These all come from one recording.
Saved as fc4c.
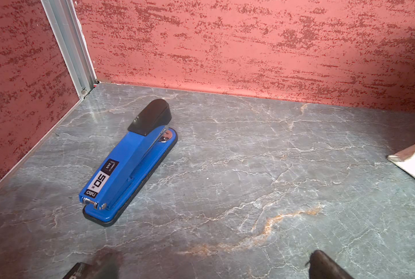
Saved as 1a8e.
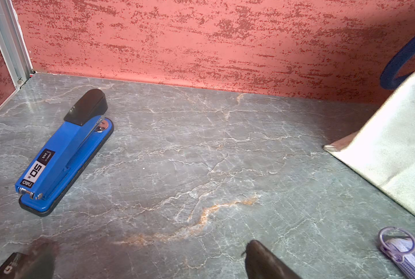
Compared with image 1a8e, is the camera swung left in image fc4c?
yes
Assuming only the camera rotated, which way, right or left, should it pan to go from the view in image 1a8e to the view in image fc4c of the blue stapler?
left
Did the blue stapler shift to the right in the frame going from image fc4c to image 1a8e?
no
